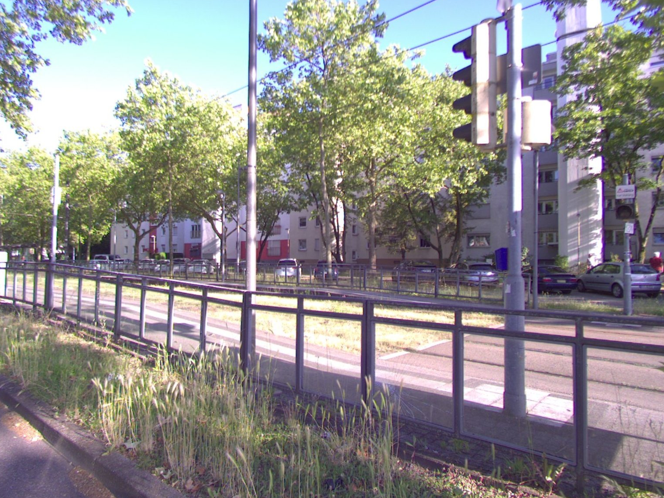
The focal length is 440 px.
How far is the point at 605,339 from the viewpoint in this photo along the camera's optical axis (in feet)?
26.9

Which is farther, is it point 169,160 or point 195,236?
point 195,236

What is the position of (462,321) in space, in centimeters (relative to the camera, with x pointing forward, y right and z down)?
(984, 283, 155)

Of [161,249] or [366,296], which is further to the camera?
[161,249]

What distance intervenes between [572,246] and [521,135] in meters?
35.8

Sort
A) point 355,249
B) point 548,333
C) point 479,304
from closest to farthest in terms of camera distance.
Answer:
point 548,333 → point 479,304 → point 355,249

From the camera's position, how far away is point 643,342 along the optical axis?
7886 millimetres

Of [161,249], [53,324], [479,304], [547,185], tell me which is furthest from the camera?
[161,249]

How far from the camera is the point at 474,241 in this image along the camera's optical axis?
43436 mm

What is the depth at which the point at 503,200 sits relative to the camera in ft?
138

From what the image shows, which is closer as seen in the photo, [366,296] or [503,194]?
[366,296]

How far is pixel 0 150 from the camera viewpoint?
20.7 meters

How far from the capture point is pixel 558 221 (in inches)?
1562

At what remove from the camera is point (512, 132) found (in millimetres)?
3914

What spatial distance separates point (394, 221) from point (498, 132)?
114 feet

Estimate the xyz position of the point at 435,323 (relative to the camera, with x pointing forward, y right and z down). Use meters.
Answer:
(9.36, 2.14, 1.51)

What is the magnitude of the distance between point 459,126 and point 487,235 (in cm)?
4106

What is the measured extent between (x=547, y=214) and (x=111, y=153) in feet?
139

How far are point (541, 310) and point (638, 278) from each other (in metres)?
9.48

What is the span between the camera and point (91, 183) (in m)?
34.2

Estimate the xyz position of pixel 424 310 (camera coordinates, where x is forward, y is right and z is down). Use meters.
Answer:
(12.30, 2.54, 1.65)

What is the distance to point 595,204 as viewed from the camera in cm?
3473

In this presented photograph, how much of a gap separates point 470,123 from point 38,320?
7790mm
